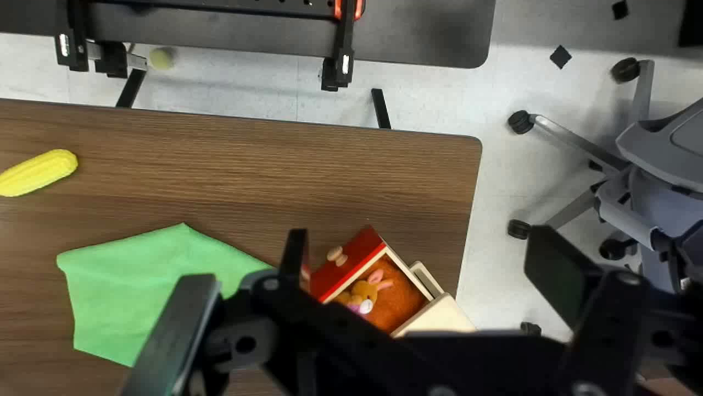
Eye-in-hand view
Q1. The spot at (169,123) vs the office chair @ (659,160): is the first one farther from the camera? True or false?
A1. False

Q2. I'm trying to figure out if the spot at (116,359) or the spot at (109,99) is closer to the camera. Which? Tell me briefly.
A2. Closer: the spot at (116,359)

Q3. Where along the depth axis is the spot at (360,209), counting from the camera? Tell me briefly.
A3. Maybe 21.9 inches.

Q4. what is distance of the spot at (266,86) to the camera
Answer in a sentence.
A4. It's 44.1 inches away.

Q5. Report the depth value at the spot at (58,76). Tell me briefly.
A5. Somewhere near 41.7 inches.

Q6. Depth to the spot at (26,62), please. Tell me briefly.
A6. Estimated at 40.9 inches.

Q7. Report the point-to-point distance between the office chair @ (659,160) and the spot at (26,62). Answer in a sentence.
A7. I'd say 59.4 inches.

